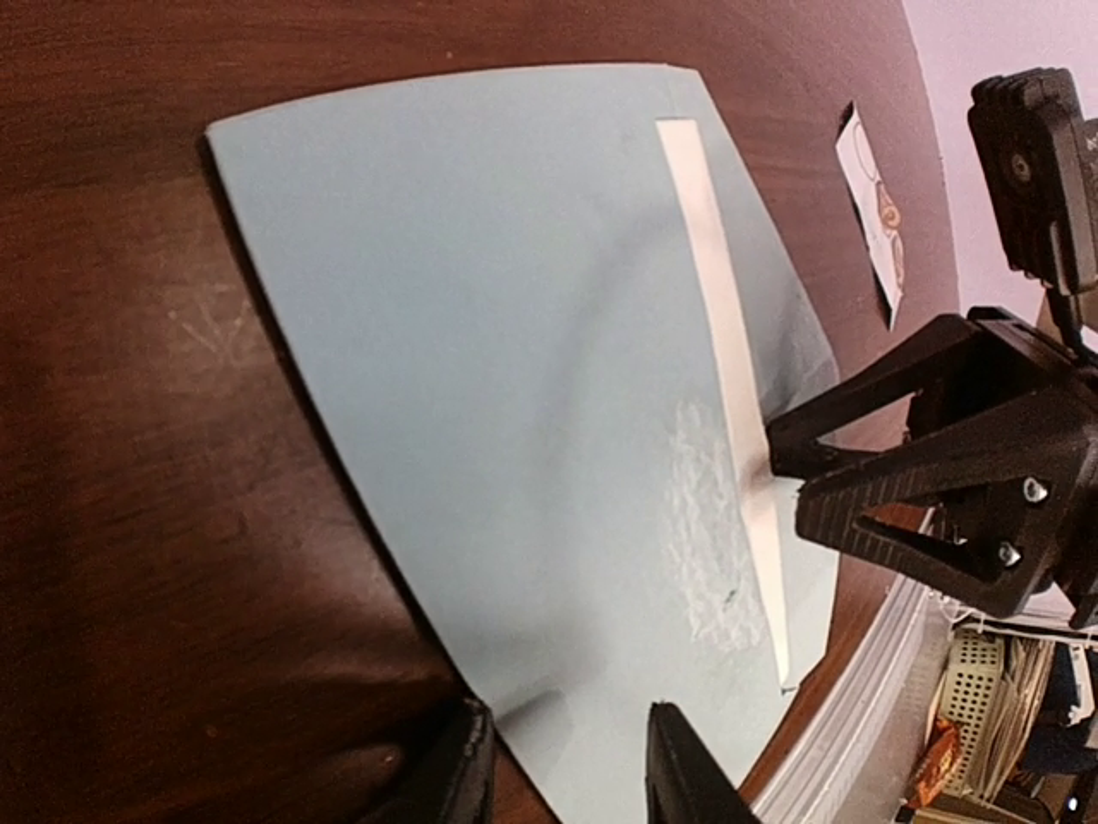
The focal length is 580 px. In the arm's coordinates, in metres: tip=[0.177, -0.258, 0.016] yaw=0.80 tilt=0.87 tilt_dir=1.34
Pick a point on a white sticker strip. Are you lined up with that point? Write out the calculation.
White sticker strip: pixel (680, 136)
Where the gripper would land if lowered vertically: (527, 707)
Offset right in the picture ≈ 0.049 m
Offset up in the picture ≈ 0.126 m
Picture right, in the arm's axes = (cos(yaw), sin(yaw)) = (cos(0.80), sin(0.80)) = (0.697, 0.717)
Picture up, in the arm's axes = (-sin(yaw), cos(yaw)) = (-0.717, 0.697)
Move = offset right * picture right + offset up * picture up = 0.049 * (0.697, 0.717) + 0.126 * (-0.717, 0.697) = (-0.056, 0.123) m
Goal = tip + move = (0.177, -0.258) + (-0.056, 0.123) = (0.121, -0.135) m
Length of the move = sqrt((-0.056)^2 + 0.123^2) = 0.135 m
Lined up (within 0.02 m)? 0.135 >= 0.02, so no
